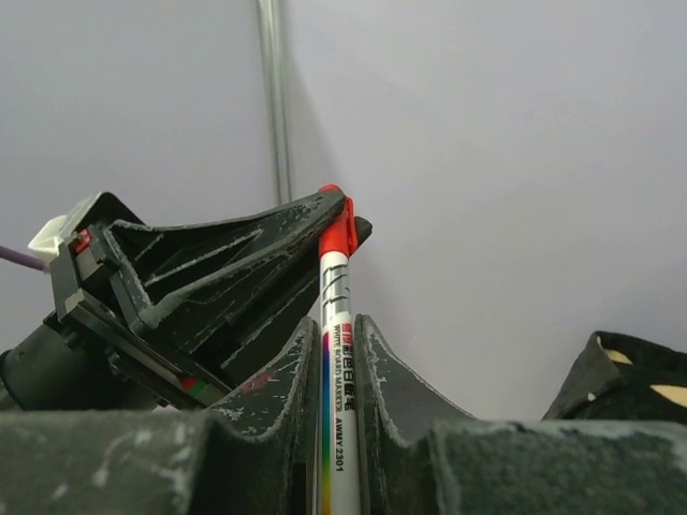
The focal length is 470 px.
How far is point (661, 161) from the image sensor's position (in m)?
0.588

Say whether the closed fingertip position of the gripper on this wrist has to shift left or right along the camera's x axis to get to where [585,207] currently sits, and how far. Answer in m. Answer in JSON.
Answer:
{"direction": "right", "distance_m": 0.344}

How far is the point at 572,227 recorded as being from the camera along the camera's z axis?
2.172ft

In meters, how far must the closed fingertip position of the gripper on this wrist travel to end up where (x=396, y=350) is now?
0.731

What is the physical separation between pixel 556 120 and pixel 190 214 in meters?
0.586

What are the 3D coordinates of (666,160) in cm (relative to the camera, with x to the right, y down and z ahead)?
(41.6, -12.5, 58.4)

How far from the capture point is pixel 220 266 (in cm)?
18.8

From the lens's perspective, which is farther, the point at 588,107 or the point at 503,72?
the point at 503,72

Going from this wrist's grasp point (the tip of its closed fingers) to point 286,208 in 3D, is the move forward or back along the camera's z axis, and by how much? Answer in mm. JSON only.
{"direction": "forward", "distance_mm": 40}

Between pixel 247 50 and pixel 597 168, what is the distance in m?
0.652

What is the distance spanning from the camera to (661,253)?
60.2 centimetres

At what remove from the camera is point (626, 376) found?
56.5cm

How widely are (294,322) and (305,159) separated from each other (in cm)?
77.5

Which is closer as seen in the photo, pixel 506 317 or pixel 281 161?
pixel 506 317

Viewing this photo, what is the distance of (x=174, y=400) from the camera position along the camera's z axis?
0.172 metres

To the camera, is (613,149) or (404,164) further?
(404,164)

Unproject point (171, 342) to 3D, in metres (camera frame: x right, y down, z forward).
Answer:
(-0.059, 0.029, 0.161)

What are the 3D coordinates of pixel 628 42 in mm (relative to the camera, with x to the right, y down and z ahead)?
(369, -279, 588)

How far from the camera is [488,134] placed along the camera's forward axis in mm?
712

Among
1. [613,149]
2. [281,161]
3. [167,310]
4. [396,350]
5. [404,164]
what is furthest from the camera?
[281,161]

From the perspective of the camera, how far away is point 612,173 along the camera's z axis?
62.2 cm

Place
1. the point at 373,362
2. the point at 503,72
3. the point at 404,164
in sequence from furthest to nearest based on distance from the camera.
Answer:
1. the point at 404,164
2. the point at 503,72
3. the point at 373,362

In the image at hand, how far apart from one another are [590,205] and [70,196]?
71.5 cm

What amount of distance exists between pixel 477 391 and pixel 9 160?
2.467 feet

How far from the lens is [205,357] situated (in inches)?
6.82

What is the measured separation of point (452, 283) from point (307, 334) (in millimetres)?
686

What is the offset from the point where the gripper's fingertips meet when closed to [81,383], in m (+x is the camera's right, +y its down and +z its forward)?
(-0.098, 0.026, 0.026)
